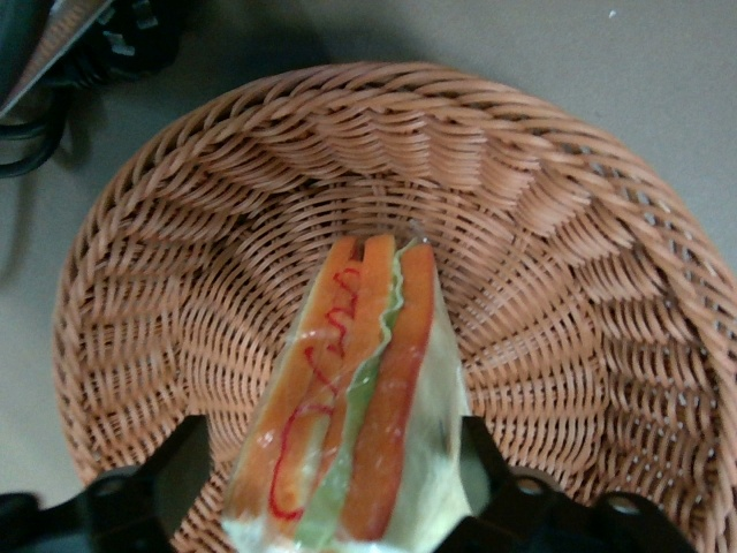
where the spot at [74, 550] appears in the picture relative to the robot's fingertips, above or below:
below
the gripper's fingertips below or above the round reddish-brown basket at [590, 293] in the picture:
below
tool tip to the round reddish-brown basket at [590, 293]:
12cm
